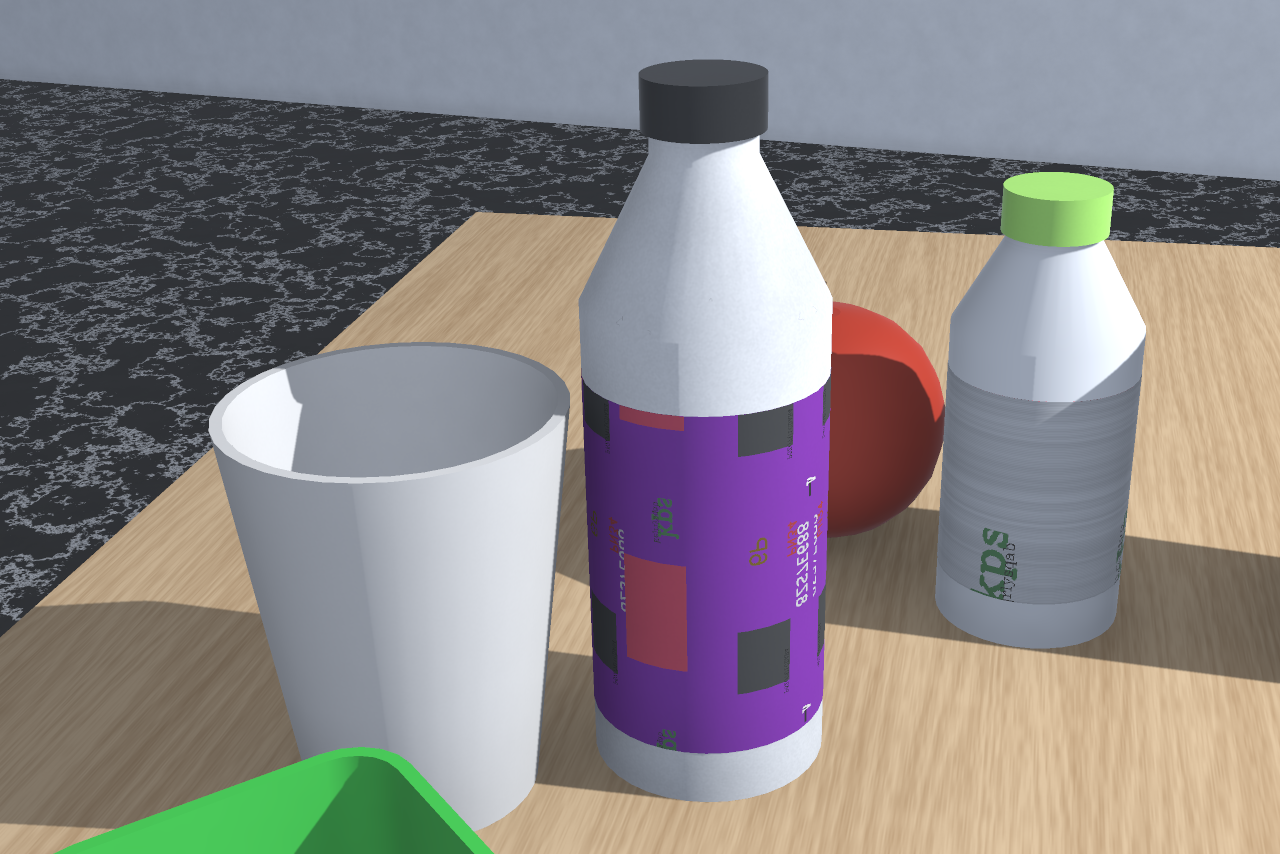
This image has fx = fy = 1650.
Under 29 cm from the camera, the cup at <408, 559>? True or false?
False.
Which lies at a shorter distance from the camera: point <2, 172> or point <914, 418>?
Point <914, 418>.
Work out how far point <584, 548> is from point <914, 418>. Answer in centimeters. No need to be exact.
12 cm.
